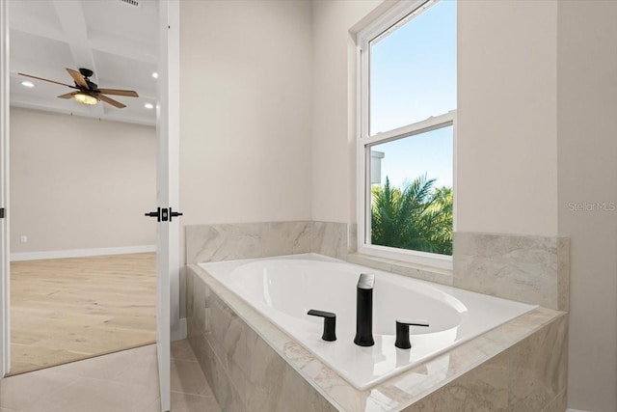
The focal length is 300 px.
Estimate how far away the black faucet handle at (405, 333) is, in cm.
84.5
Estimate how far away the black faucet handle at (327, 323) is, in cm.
89.1
